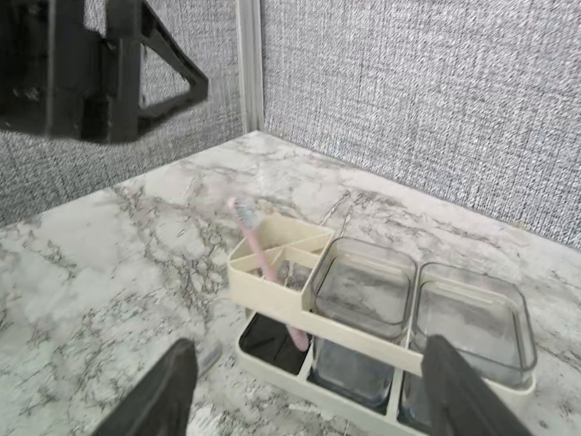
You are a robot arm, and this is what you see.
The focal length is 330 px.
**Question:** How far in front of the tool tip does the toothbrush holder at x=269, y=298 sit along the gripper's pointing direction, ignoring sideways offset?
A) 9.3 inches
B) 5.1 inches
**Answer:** B)

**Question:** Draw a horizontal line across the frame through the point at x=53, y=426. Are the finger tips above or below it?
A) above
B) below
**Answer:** A)

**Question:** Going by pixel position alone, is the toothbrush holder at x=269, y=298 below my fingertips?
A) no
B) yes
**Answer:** A)

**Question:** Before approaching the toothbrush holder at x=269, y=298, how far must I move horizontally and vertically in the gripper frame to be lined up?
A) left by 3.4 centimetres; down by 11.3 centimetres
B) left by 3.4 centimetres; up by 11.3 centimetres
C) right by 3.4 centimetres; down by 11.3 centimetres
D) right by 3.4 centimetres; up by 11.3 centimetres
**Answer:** A)

